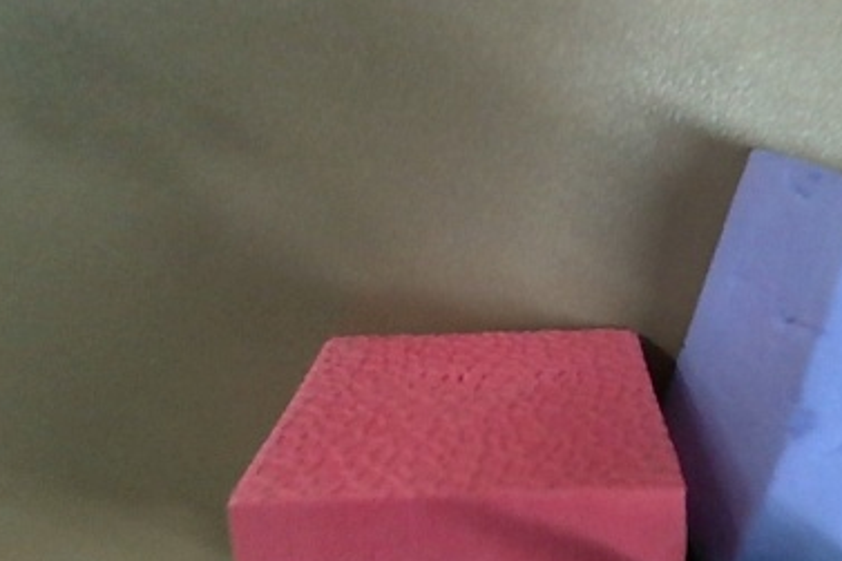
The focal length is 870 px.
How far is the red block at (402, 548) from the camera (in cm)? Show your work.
Physical size ≈ 5.8 cm
Opposite edges: (235, 548), (684, 548)
Size in the image = 684 - 235 = 449 px
Depth = focal length · physical size / size in the image = 870 · 5.8 / 449 = 11.2 cm
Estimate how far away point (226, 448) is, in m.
0.17
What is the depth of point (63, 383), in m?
0.17
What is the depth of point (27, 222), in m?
0.16
